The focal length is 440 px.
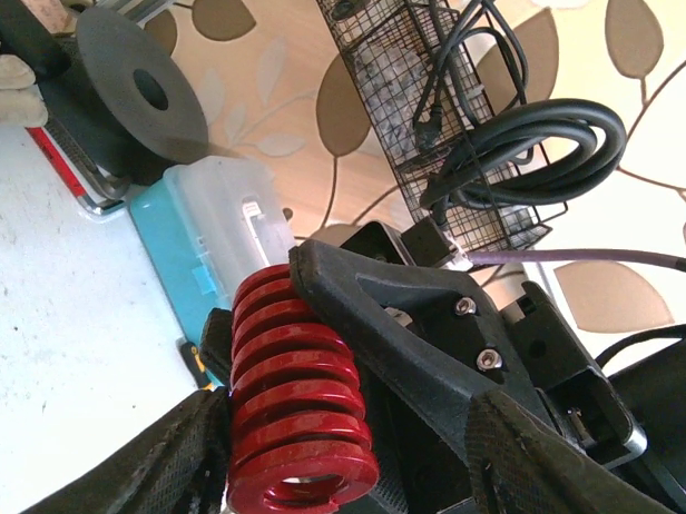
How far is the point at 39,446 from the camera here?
0.333 meters

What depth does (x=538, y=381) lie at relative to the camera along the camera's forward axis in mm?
146

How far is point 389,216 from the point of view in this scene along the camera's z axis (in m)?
0.572

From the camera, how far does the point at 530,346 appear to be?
153 mm

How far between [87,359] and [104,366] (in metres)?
0.018

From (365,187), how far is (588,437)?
1.534 ft

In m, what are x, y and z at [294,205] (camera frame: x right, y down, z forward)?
(-0.067, -0.072, 0.610)

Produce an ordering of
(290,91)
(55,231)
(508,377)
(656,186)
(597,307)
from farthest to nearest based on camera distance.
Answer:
(290,91) > (597,307) > (656,186) > (55,231) > (508,377)

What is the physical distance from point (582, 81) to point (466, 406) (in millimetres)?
519

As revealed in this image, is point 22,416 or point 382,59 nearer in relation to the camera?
point 22,416

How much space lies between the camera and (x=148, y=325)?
47.6 cm

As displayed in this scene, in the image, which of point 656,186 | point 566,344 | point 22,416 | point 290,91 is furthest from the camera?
point 290,91

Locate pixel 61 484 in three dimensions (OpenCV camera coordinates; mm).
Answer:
(-219, 177, 336)

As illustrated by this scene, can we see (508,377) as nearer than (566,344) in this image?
Yes

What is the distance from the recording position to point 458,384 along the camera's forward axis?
10.0cm

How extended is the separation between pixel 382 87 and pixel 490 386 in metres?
0.393

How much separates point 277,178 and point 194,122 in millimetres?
133

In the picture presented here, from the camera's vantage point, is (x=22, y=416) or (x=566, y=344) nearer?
(x=566, y=344)

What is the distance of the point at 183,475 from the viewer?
70mm

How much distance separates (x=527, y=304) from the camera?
16.5 centimetres

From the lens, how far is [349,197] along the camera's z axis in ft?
1.918

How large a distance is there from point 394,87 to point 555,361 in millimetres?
363

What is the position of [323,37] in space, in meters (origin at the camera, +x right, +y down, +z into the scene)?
(-0.025, -0.285, 0.565)
